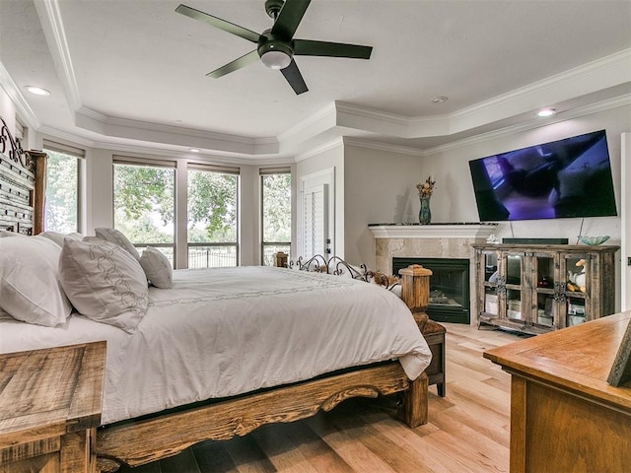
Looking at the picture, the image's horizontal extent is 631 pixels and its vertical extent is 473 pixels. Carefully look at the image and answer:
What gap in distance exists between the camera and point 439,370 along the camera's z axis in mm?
2367

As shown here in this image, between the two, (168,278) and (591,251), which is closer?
(168,278)

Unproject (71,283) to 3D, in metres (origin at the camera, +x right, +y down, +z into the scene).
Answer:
(-0.99, 0.19, 1.39)

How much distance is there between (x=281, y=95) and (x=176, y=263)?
3.11 meters

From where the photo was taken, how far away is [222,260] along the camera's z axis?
19.1 feet

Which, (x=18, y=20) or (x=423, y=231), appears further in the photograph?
(x=423, y=231)

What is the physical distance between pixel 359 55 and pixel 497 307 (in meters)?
3.22

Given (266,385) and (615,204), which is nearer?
(266,385)

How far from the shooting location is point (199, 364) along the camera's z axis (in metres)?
1.48

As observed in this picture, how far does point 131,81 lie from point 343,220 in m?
2.87

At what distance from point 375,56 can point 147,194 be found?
3963mm

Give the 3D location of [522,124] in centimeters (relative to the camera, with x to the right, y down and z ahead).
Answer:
(243, -132, 406)

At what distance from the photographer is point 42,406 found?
0.75 meters

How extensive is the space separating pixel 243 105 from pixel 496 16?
108 inches

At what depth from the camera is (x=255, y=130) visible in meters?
5.12

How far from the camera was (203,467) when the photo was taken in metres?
1.72

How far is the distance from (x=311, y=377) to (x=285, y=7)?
1968 mm

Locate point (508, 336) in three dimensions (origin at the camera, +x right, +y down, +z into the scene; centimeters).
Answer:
(217, 113, 389)

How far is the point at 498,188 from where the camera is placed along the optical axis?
4.23 m

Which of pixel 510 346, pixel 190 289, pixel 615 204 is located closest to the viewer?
pixel 510 346

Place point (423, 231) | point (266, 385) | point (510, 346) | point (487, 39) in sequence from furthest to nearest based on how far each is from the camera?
1. point (423, 231)
2. point (487, 39)
3. point (266, 385)
4. point (510, 346)

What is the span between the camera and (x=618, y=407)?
67 cm

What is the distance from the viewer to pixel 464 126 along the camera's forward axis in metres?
4.30
